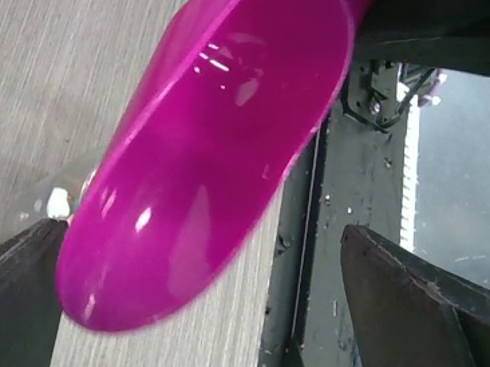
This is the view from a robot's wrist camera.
- fingertips → the scoop (centimetres): 3.3
